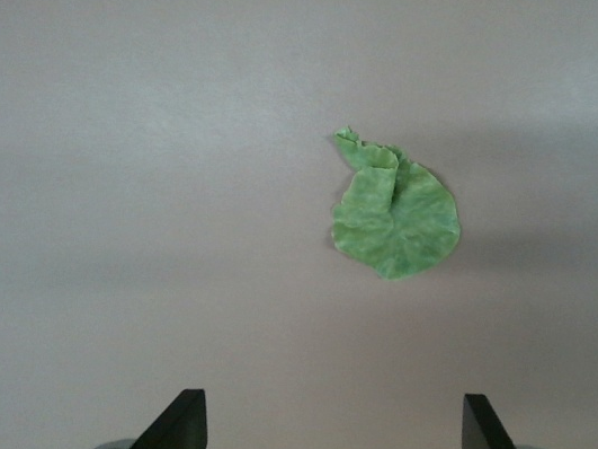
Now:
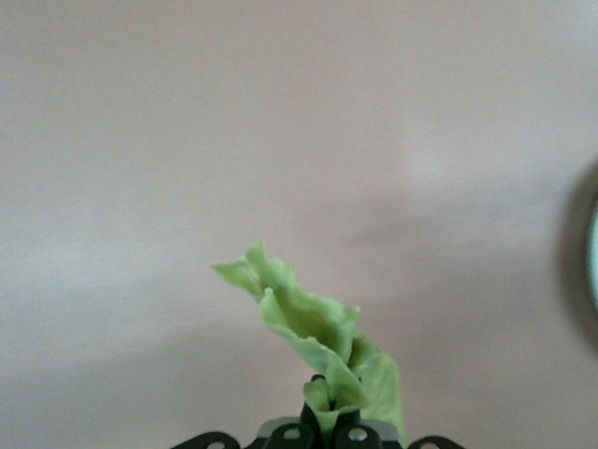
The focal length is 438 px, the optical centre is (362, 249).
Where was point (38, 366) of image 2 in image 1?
[374, 139]
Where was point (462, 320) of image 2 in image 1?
out of view
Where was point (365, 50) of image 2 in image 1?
out of view
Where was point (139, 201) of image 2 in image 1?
[469, 19]
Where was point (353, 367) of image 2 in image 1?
moved
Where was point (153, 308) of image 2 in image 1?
[462, 109]
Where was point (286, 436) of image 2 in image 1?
on the gripper
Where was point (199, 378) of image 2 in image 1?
[483, 171]
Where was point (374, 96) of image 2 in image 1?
out of view
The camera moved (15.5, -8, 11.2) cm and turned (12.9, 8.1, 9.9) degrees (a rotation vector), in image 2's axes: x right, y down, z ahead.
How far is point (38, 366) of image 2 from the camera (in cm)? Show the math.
Match in image 1: (374, 139)
Lens distortion: small
Without the rotation = (374, 139) rotated by (-12.9, -8.1, -9.9) degrees = (302, 244)
Disparity in x = 302 - 38 = 264 px
Pixels from centre = 302 - 362 = -60 px
Depth = (focal length * move right - pixels from centre * move ahead) / disparity = (438 * 15.5 - (-60) * 11.2) / 264 = (6789 - (-672)) / 264 = 7461 / 264 = 28.3 cm
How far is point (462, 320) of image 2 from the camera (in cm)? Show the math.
Match in image 1: out of view, so can't triangulate
Estimated depth: about 32.1 cm
